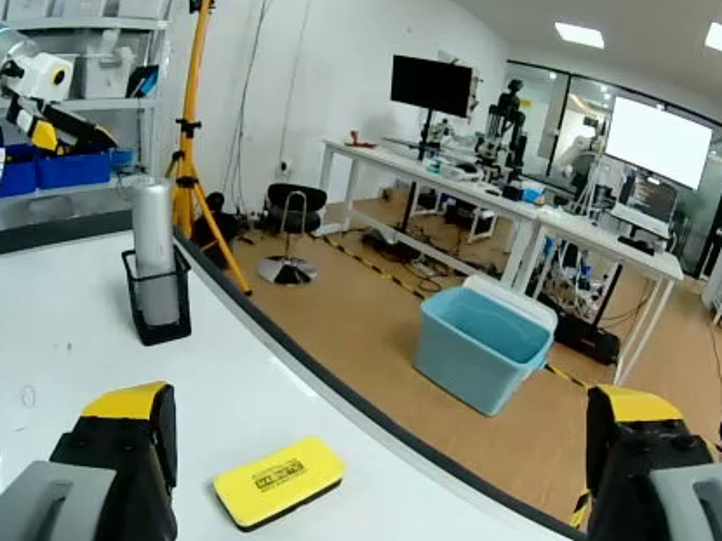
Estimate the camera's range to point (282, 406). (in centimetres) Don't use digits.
Thirty-seven centimetres
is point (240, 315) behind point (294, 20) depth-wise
No
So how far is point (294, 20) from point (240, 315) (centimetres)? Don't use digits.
Two hundred eighty-one centimetres
